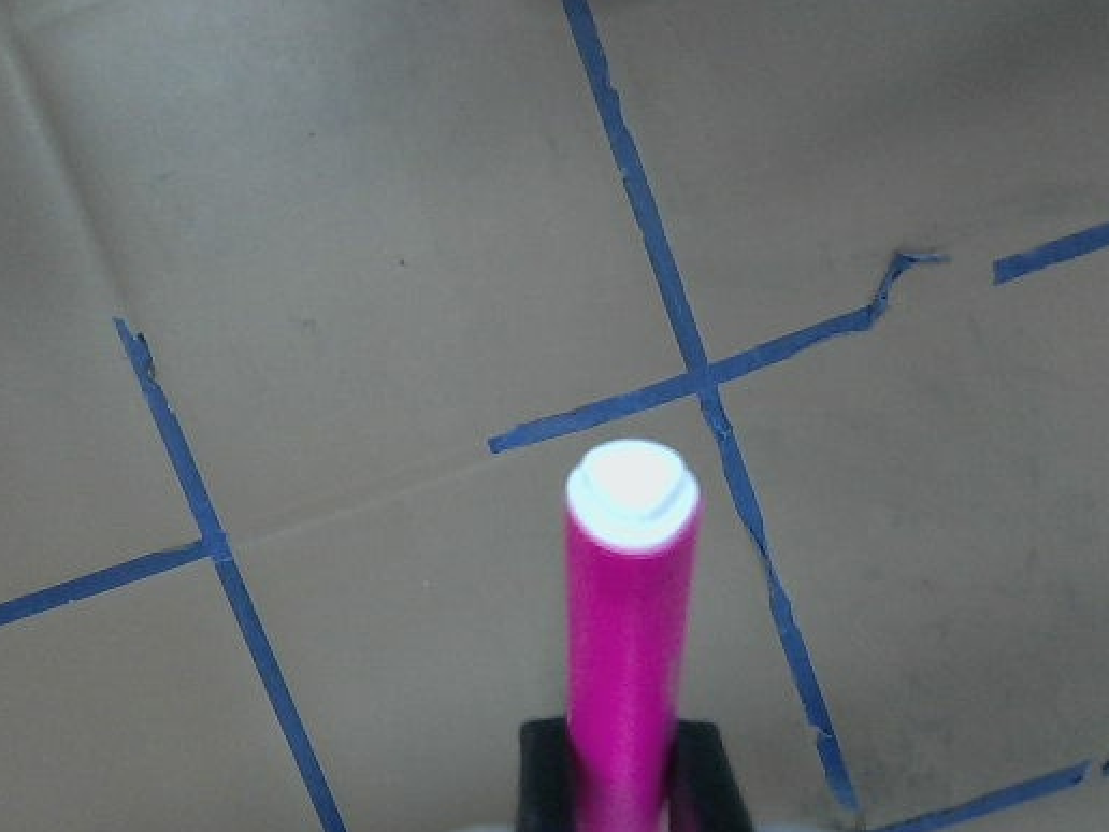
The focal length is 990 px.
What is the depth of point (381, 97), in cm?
43.3
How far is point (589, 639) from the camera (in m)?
0.121
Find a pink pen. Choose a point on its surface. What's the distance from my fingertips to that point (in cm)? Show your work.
Where the fingertips would meet: at (621, 793), depth ≈ 16.0 cm
Pink pen: at (635, 506), depth ≈ 10.8 cm
Ahead = object depth - fingertip depth = 10.8 - 16.0 = -5.2 cm
Right of the fingertips ≈ -0.2 cm
Down from the fingertips ≈ -5.1 cm
Straight-line distance = √(ahead² + right² + down²) = √((-5.2)² + (-0.2)² + (-5.1)²) = 7.3 cm
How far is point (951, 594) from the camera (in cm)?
45.6
